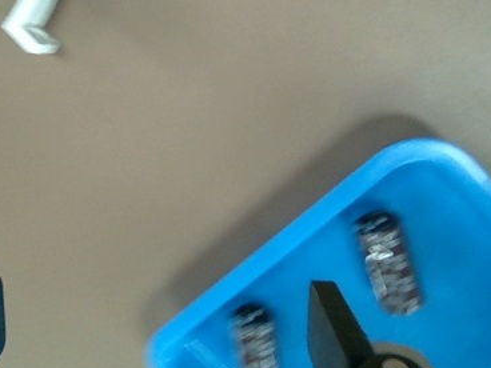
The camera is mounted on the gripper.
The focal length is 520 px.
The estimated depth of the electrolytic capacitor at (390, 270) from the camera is 31.6 cm.
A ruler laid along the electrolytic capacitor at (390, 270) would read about 6.5 cm.
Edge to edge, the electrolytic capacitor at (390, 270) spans 2.6 cm.
